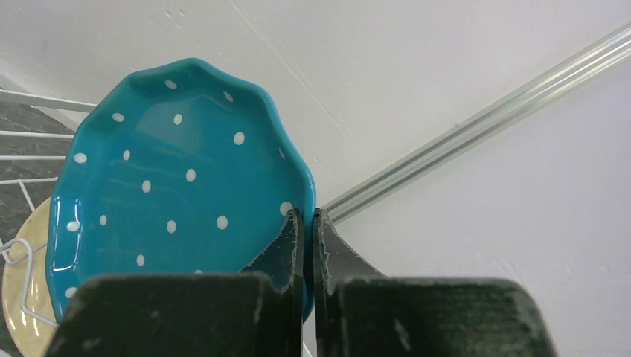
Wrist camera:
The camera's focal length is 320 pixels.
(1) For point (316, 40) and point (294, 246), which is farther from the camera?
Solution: point (316, 40)
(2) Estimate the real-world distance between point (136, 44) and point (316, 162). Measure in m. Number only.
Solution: 0.275
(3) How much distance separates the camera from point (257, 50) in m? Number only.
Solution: 0.376
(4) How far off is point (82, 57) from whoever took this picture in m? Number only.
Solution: 0.354
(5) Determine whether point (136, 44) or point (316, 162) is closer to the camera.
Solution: point (136, 44)
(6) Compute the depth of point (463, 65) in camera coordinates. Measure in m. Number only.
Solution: 0.429
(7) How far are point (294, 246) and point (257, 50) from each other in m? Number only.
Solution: 0.333
